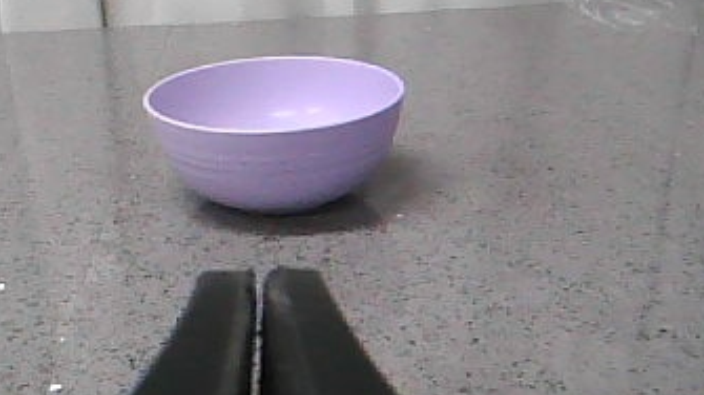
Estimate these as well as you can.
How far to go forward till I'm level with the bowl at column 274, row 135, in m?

About 0.330 m along the axis.

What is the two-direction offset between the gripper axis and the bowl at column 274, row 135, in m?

The gripper should go 0.009 m to the right and 0.119 m down.

